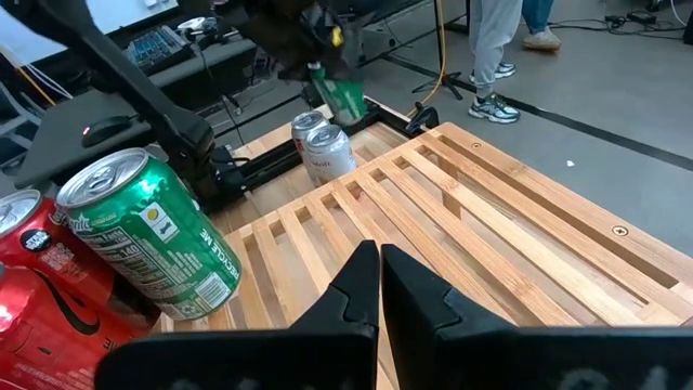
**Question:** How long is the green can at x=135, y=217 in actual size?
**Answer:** 127 millimetres

